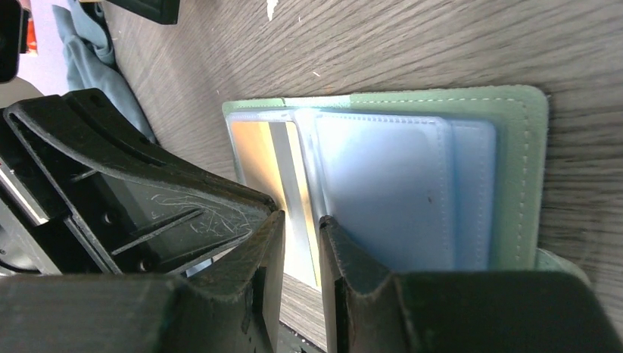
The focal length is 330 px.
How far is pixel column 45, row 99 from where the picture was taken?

14.4 centimeters or so.

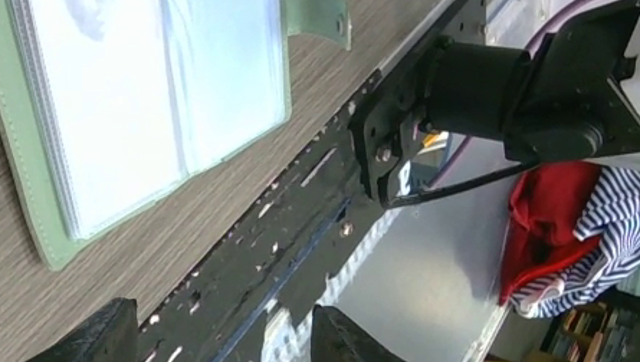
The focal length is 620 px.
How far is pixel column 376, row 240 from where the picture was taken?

46.6 centimeters or so.

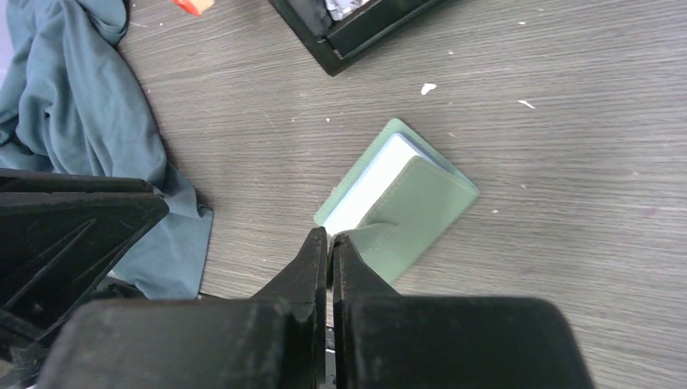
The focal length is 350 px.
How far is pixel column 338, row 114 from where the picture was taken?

28.1 centimeters or so.

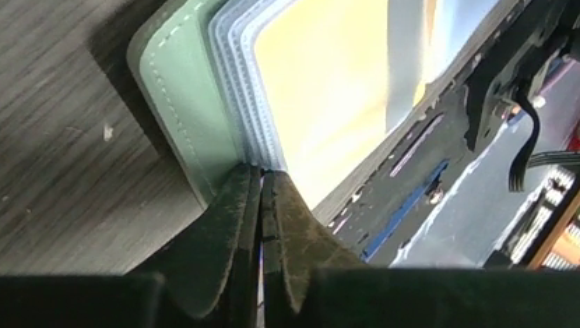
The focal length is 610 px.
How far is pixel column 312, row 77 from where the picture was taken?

12.7 centimeters or so.

